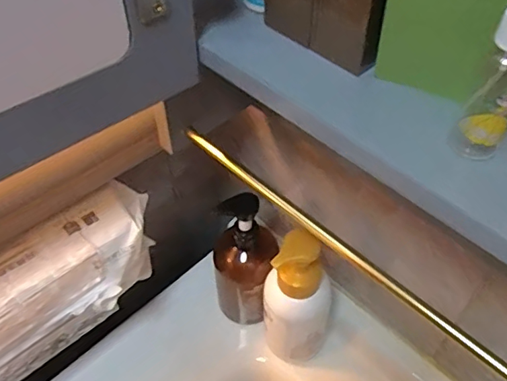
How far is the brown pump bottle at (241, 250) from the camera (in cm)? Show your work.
Edge pixels: (251, 192), (239, 324)
Actual span ≈ 15.6 cm
Apparent span = √((251 − 239)² + (324 − 192)²) = 133 px
Focal length ≈ 500 px
Distance from the camera = focal length × actual span ÷ apparent span = 500 × 15.6 ÷ 133 = 58.6 cm
